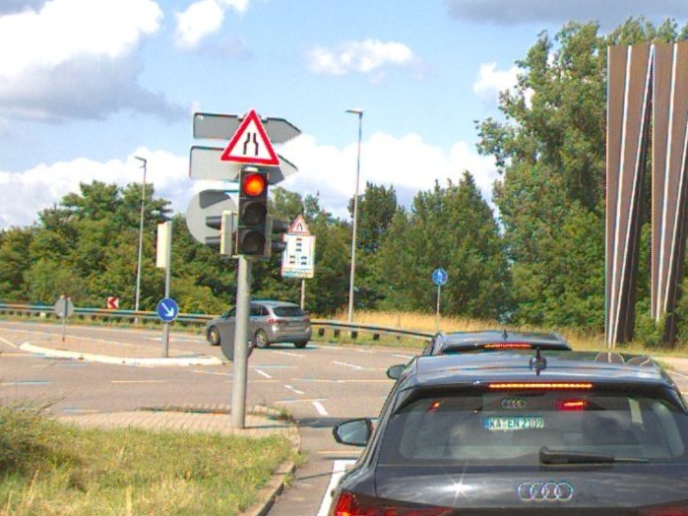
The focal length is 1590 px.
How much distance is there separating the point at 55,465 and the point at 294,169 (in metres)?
8.80

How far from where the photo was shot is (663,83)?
63.5 metres

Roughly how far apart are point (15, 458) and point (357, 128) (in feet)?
159

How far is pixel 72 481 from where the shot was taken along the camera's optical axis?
42.1 ft

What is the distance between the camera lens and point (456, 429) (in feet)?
18.8

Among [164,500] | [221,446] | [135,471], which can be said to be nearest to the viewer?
[164,500]

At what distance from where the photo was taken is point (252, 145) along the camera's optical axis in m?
22.5

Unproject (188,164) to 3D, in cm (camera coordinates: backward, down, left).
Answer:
(-2244, -121, 211)

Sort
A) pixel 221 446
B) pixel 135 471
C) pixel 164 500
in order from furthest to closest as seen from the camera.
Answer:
1. pixel 221 446
2. pixel 135 471
3. pixel 164 500

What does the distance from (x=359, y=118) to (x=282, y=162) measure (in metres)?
38.8

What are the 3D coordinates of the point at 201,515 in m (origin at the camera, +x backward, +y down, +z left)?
(-11.65, 1.77, 1.02)

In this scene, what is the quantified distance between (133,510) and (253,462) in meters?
5.00

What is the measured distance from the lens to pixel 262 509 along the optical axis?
42.5 ft

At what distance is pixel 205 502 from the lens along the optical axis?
12.5 metres

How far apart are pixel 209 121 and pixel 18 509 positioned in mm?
11989

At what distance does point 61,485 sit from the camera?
40.2 ft

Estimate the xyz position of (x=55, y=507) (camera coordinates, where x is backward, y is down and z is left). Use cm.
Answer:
(-1165, 170, 204)

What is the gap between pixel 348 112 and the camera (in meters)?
61.0

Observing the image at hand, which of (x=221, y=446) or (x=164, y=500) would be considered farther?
(x=221, y=446)

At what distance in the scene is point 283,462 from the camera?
16.8 meters

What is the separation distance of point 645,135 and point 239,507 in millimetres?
53671
